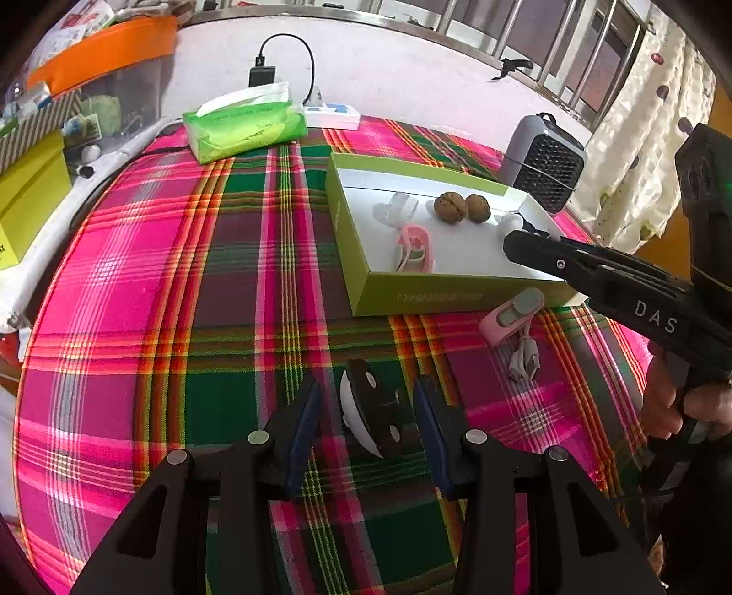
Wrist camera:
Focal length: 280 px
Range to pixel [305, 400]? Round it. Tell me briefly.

10 centimetres from the camera.

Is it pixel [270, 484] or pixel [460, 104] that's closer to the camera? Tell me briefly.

Looks like pixel [270, 484].

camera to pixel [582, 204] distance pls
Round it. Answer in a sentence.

It's about 61 centimetres away.

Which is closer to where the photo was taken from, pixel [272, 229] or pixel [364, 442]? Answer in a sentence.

That would be pixel [364, 442].

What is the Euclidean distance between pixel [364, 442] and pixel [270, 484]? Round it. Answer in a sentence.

They're about 4 centimetres apart.

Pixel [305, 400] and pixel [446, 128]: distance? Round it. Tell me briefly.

~63 centimetres

